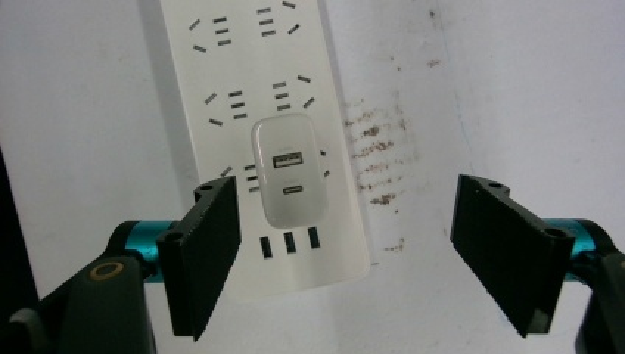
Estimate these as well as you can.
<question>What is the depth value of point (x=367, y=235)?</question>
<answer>Approx. 0.213 metres</answer>
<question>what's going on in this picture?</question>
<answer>two black gripper jaws are held open above a white power strip with a usb charger on it, lying on a white surface with some brown smudges.</answer>
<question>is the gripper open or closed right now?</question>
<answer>open</answer>
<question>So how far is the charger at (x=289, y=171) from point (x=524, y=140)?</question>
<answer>Approx. 0.158 metres</answer>
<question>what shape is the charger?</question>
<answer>rectangle with rounded corners</answer>
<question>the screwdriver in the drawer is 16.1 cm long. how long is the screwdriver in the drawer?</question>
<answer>the screwdriver in the drawer is 16.1 cm long.</answer>
